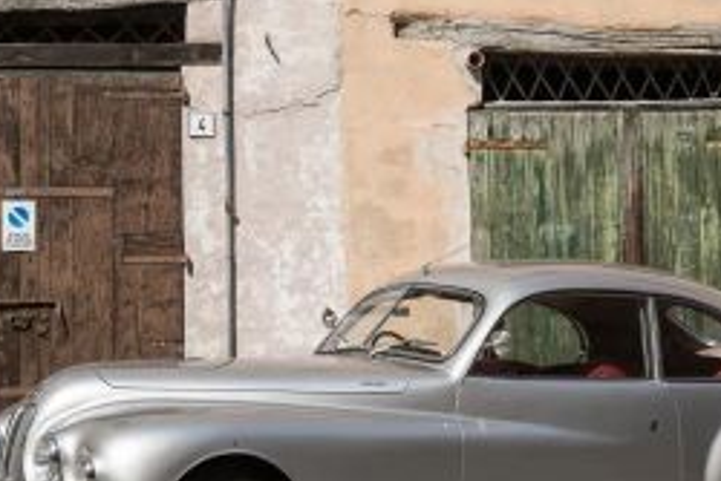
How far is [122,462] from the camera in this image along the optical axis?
694cm

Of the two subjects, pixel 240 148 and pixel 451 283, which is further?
pixel 240 148

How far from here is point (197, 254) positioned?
36.4 ft

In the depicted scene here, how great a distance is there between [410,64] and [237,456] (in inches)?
189

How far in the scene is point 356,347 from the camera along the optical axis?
332 inches

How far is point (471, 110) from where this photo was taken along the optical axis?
11.5 m

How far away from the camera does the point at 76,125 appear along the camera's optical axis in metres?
10.9

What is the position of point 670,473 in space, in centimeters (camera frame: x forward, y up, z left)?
(819, -107, -142)

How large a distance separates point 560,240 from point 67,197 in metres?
3.20

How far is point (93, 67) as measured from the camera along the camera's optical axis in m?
11.0

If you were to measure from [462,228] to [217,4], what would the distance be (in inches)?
84.1

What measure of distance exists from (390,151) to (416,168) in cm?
20

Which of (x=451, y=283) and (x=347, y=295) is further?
(x=347, y=295)

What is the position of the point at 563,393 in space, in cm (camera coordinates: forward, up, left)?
(799, -68, -91)

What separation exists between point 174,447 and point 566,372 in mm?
2032

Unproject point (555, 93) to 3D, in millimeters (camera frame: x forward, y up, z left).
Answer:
(11953, 990, -1308)

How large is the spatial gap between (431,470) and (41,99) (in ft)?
14.4

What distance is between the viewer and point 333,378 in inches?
300

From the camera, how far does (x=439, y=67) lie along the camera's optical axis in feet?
37.7

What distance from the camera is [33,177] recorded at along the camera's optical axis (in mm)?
10828
